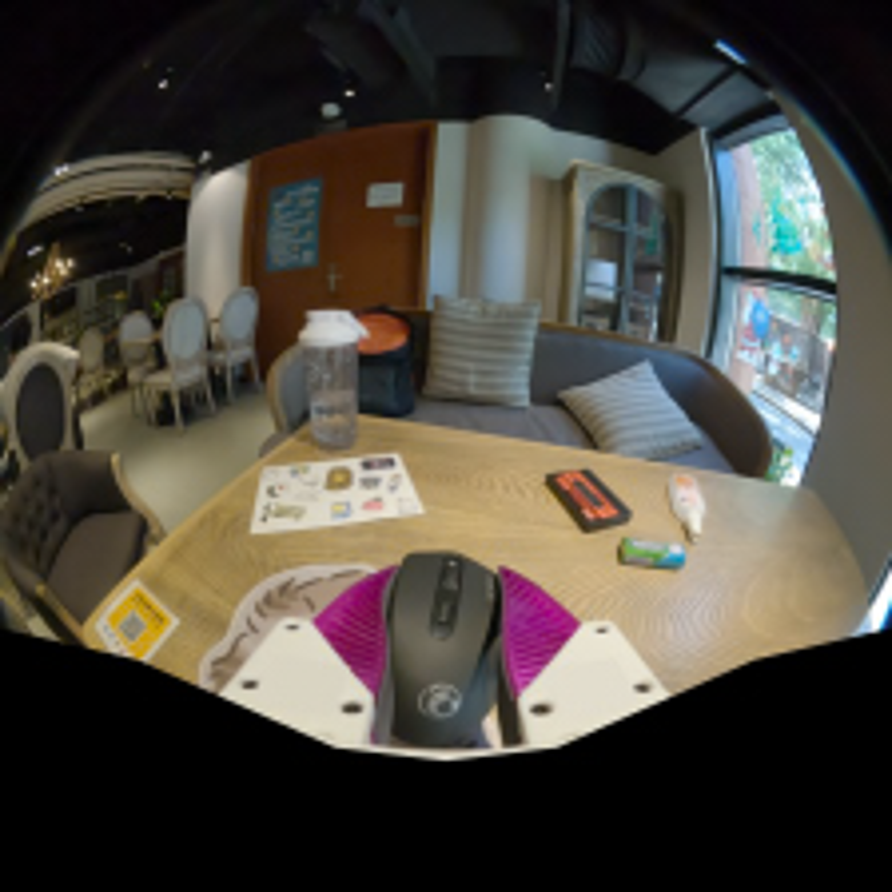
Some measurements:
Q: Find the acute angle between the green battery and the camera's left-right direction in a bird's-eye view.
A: 15°.
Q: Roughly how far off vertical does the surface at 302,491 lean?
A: 89°.
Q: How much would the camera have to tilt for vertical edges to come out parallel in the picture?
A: 28°.
